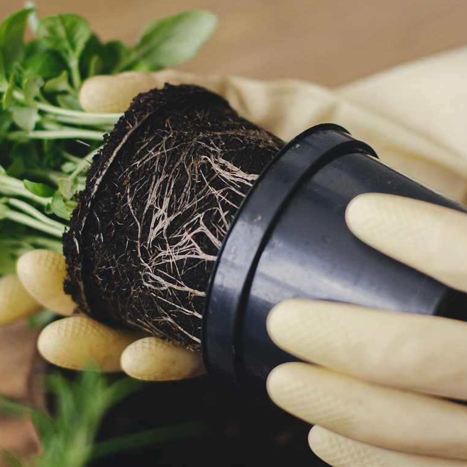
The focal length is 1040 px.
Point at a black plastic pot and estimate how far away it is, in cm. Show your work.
Location: (314, 255)
Endpoints: (204, 320), (428, 189)
Span in pixels = √((428 - 204)² + (320 - 189)²) = 259 px
Actual span ≈ 8.3 cm
Distance = focal length × actual span / span in pixels = 1040 × 8.3 / 259 = 33.3 cm
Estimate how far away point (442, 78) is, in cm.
45.7
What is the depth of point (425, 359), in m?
0.309
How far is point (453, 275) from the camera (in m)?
0.311
